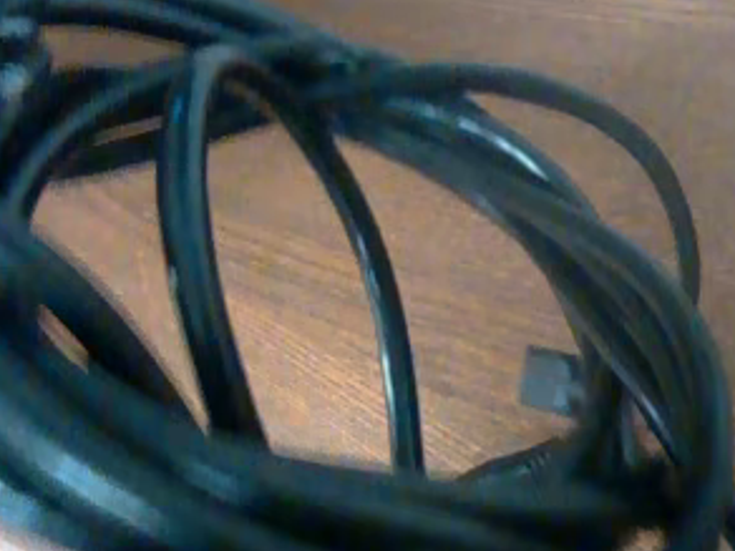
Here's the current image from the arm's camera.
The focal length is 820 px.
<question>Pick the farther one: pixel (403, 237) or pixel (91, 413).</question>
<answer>pixel (403, 237)</answer>
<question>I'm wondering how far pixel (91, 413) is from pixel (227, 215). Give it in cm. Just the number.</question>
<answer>35.4</answer>
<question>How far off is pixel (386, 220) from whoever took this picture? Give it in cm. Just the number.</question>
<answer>35.6</answer>
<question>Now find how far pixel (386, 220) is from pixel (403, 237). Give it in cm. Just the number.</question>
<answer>1.7</answer>
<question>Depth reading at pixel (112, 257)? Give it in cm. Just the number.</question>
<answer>48.4</answer>
